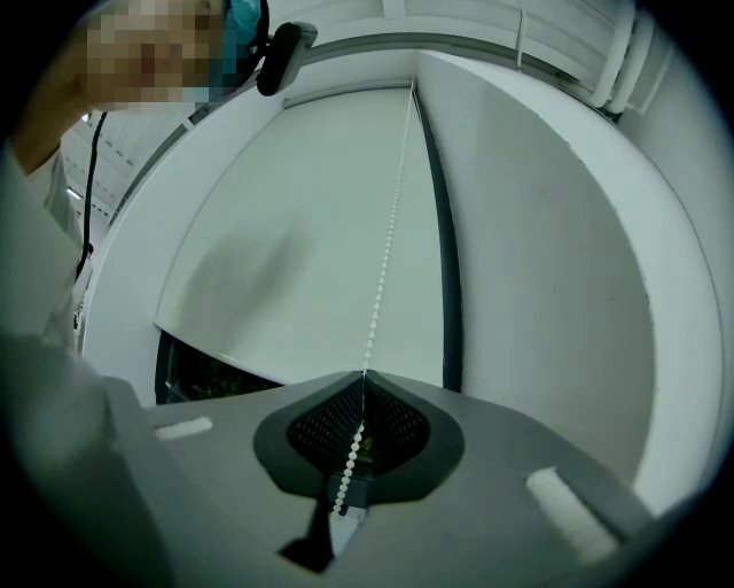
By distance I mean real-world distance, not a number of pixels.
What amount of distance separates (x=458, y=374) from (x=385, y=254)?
202 mm

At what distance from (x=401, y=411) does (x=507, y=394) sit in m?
0.11

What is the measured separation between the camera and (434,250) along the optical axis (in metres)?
0.25

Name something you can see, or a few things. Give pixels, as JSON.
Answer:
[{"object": "chain", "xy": [387, 252]}]

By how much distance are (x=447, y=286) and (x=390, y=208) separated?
164mm

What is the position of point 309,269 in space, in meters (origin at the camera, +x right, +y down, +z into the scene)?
(-0.094, -0.034, 0.264)

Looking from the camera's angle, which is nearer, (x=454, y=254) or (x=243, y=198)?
(x=454, y=254)

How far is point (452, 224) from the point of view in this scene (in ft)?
0.91

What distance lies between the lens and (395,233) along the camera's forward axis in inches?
10.58

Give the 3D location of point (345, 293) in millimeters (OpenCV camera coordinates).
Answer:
(-33, 3, 245)

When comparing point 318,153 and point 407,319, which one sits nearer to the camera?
point 407,319

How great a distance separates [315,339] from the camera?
0.23 m

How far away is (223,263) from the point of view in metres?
0.30

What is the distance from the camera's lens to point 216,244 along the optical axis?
32.7 centimetres

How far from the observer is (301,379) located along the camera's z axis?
8.29 inches

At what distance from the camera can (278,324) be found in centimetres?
23.9

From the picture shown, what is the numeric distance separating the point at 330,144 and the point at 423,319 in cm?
50.8

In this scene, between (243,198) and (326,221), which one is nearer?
(326,221)
